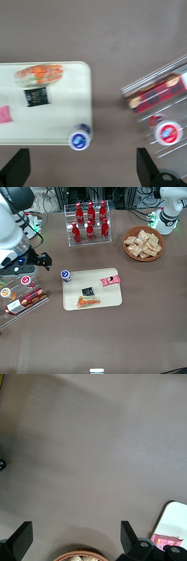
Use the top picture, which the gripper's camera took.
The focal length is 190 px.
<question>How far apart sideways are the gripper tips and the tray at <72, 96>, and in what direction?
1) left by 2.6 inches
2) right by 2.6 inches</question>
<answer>1</answer>
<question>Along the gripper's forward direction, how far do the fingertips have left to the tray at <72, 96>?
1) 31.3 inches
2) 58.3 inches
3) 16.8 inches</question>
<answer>3</answer>
